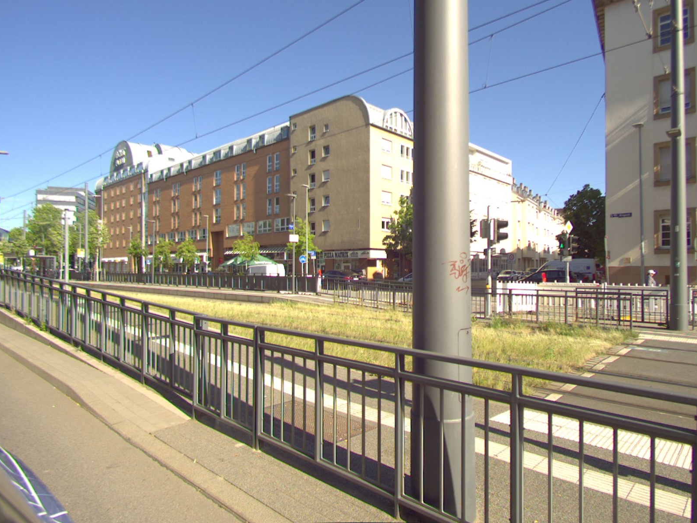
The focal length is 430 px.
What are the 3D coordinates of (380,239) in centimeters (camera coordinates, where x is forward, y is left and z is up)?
(4515, -342, 224)

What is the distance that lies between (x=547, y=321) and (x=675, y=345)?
14.0 ft

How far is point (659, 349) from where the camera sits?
7.82 meters

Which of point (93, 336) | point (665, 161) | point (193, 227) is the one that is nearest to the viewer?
point (93, 336)

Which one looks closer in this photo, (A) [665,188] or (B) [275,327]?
(B) [275,327]

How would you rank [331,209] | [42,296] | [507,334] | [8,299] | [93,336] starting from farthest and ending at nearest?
[331,209] → [8,299] → [507,334] → [42,296] → [93,336]

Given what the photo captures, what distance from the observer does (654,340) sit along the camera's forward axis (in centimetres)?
890

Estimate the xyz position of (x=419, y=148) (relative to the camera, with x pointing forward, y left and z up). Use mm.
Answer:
(2520, -415, 643)

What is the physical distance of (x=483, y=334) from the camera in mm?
9518

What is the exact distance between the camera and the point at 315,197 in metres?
49.7

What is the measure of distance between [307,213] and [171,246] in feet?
92.0

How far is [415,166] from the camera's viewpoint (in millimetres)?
2555

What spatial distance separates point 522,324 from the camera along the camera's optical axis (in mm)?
10805

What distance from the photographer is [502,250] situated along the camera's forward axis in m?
68.4

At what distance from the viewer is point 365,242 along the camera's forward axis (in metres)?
44.2

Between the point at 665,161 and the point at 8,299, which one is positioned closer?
the point at 8,299

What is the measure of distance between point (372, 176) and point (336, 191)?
492 centimetres

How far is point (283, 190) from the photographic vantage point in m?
55.0

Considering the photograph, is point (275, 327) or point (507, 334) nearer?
point (507, 334)

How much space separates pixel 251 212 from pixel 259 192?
3.06 m

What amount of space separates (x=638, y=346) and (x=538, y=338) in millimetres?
1816

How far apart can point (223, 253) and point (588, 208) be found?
2010 inches

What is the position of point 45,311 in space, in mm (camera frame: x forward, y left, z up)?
(8502, 5718, -926)
